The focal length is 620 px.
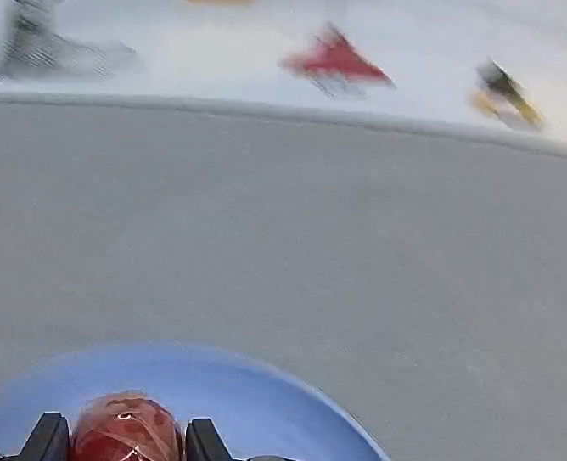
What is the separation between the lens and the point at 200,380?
0.869 ft

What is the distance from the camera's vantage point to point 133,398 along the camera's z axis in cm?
14.3

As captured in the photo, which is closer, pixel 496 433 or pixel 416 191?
pixel 496 433

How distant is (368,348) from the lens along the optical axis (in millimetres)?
308

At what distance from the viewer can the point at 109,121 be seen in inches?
16.95

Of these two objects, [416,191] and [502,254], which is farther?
[416,191]

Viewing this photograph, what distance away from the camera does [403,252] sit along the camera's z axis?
359 mm

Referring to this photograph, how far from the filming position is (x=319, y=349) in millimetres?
305

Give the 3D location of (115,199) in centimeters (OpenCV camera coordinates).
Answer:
(-10.0, -1.9, 37.2)

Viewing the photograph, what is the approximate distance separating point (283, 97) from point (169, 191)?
13.4cm

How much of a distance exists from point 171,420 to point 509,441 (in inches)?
7.77

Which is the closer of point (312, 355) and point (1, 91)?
point (312, 355)

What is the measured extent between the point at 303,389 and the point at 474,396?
3.64 inches

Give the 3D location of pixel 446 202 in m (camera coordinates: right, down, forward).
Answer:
(0.104, -0.019, 0.394)

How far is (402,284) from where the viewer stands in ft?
1.117

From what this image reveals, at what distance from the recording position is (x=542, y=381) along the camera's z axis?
0.301m

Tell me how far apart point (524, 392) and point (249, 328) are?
144mm
